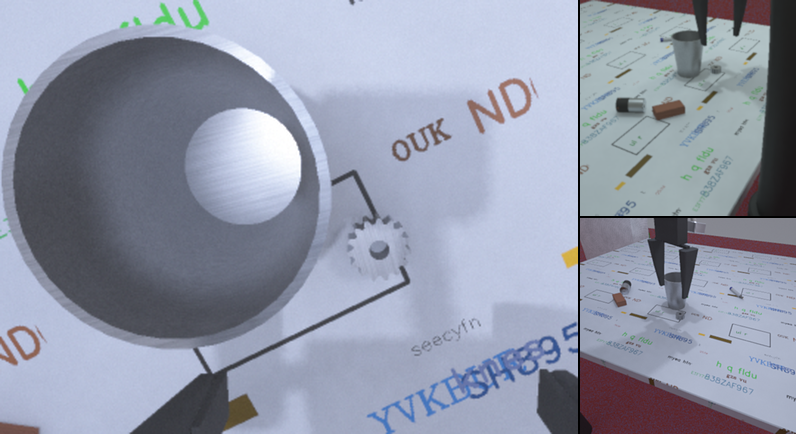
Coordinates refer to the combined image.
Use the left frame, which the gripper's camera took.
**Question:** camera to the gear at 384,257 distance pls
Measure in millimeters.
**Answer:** Looks like 226 millimeters.

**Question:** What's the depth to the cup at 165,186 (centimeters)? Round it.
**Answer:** The cup at 165,186 sits about 22 centimeters away.

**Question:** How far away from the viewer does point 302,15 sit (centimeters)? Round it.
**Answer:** Depth: 22 centimeters.

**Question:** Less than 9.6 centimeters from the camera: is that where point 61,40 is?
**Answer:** no

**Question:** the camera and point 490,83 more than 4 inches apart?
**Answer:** yes

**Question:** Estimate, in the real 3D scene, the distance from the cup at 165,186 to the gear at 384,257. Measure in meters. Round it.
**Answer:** 0.10 meters or so.

